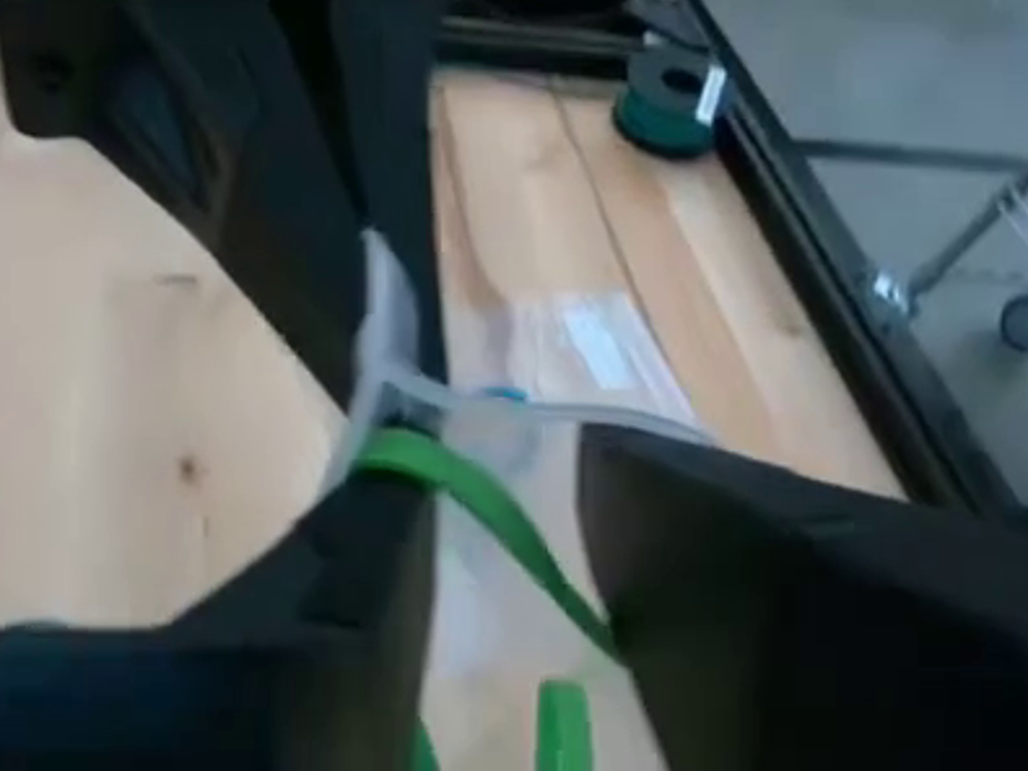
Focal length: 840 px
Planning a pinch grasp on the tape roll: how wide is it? ~54 mm.
